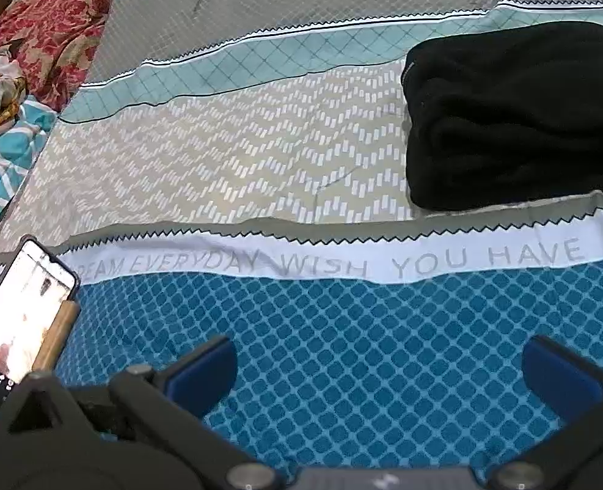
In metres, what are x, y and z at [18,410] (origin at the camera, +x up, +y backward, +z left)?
(-0.034, -0.079, 0.062)

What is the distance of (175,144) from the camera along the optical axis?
0.53 metres

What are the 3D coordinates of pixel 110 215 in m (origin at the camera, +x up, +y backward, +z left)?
(0.030, -0.453, 0.203)

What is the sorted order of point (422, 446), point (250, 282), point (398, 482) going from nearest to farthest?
point (398, 482) < point (422, 446) < point (250, 282)

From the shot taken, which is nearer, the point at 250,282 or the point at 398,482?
the point at 398,482

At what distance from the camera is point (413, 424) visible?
225 mm

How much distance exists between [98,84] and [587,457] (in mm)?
851

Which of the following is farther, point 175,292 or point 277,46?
point 277,46

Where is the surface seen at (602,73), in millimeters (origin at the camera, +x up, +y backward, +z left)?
(134, -276, -226)

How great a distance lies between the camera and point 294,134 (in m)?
0.46

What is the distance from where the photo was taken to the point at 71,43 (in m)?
0.77

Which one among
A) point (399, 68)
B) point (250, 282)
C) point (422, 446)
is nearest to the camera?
point (422, 446)

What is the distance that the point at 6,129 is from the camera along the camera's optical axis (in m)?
0.67

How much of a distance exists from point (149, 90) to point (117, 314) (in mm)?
434

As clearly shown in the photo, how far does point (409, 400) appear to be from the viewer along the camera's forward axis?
236mm

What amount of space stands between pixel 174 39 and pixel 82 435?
29.61 inches

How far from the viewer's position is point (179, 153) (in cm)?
51.3

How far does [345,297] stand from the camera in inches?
11.79

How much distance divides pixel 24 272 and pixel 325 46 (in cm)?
45.3

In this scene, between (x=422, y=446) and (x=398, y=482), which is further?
(x=422, y=446)

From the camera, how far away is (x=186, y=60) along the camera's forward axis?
0.66m

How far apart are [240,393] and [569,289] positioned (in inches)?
8.41

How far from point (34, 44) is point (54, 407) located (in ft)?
3.21
